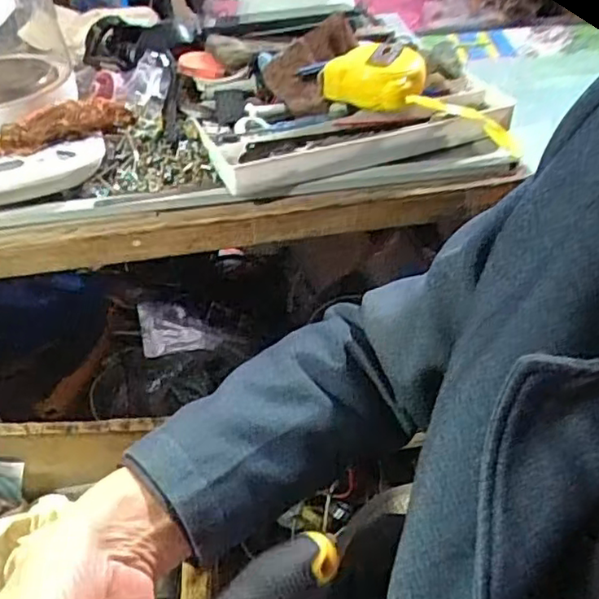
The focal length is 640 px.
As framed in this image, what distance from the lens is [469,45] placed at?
2124 millimetres

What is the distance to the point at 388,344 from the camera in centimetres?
40.6

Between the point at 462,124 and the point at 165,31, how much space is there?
310mm

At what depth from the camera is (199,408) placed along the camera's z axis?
0.406 metres

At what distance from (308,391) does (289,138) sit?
9.28 inches

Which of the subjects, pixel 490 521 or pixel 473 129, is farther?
pixel 473 129

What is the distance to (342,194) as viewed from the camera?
0.541 m

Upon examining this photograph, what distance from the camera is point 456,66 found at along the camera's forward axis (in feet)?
2.049

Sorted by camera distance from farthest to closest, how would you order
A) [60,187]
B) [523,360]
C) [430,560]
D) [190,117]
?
1. [190,117]
2. [60,187]
3. [430,560]
4. [523,360]

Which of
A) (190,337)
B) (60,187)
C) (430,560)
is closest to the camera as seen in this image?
(430,560)

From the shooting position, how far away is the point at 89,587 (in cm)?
30.4

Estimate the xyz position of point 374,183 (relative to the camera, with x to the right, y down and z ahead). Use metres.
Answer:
(0.064, -0.099, 0.547)

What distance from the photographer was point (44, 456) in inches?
20.75

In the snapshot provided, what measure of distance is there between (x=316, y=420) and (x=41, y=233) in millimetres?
285

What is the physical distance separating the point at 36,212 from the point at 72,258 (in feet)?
0.159

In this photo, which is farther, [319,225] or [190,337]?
[190,337]

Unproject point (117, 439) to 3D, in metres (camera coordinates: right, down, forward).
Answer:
(-0.147, 0.113, 0.520)

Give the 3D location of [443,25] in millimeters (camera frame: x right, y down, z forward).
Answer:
(530, -1011, 2366)

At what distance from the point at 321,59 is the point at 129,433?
37.8 centimetres

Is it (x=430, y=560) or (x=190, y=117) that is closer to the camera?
(x=430, y=560)

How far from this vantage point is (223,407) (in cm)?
40.4

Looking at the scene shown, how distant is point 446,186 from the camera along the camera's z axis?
0.542 meters

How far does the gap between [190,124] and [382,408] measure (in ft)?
1.043
